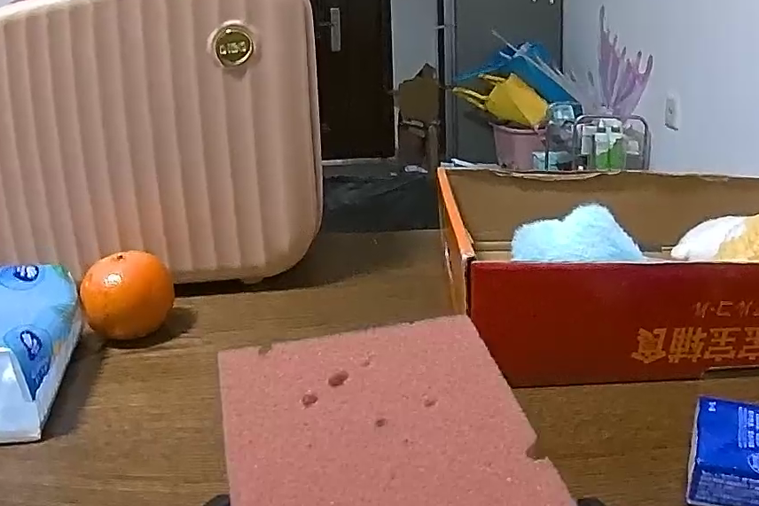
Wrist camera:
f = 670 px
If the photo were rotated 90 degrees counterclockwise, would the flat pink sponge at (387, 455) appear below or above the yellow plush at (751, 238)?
Below.
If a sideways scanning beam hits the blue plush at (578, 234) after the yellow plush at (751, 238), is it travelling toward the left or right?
Left.
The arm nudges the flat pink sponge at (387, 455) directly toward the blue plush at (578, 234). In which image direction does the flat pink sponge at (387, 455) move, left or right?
Right.
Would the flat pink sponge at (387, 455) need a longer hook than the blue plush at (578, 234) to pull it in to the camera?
No.
